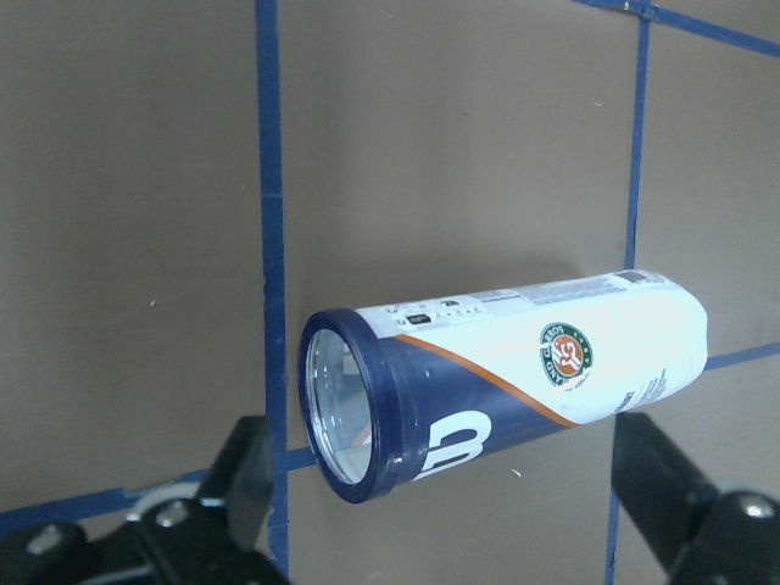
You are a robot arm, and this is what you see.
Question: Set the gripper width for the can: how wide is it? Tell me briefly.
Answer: roughly 6.8 cm

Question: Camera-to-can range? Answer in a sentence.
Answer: The camera is 20.8 cm from the can.

